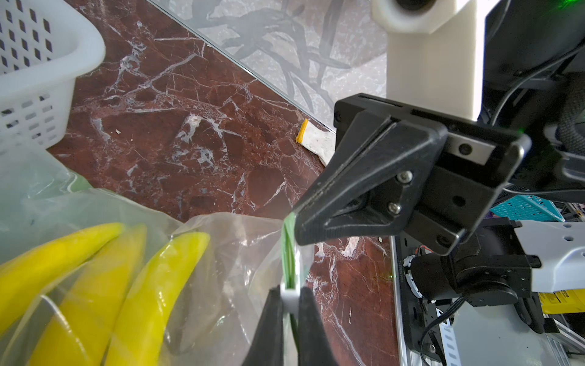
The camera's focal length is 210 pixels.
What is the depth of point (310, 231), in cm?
10.0
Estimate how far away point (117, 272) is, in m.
0.15
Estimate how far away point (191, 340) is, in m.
0.18
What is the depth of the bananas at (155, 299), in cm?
14.3
